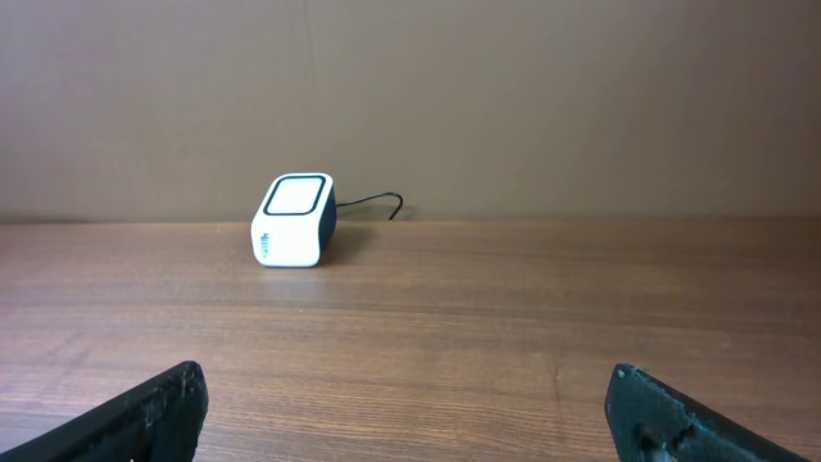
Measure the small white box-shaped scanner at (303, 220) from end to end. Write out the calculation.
Actual size ≈ 10.3 cm
Opposite edges: (253, 220), (335, 220)
Size in the image = 335 − 253 = 82 px
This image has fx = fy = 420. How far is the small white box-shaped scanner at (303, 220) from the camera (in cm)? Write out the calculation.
Depth = focal length × actual size / size in the image = 420 × 10.3 / 82 = 52.8 cm
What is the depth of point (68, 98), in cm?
64.6
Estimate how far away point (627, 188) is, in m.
0.58
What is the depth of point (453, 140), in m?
0.59
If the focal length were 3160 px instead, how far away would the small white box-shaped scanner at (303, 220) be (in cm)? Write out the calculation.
Depth = focal length × actual size / size in the image = 3160 × 10.3 / 82 = 396.9 cm
